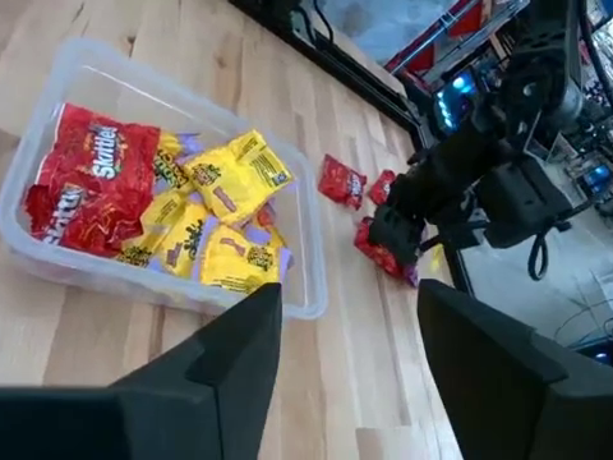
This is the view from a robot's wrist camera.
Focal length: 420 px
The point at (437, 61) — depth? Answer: 272.7 centimetres
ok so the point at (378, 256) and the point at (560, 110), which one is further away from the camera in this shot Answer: the point at (378, 256)
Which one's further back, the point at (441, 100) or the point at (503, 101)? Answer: the point at (441, 100)
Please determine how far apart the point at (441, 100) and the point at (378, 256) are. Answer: 319.9 centimetres
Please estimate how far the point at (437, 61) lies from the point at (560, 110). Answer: 265.8 centimetres
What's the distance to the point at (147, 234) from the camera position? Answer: 32.1 centimetres
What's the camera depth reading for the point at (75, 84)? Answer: 36.3 centimetres
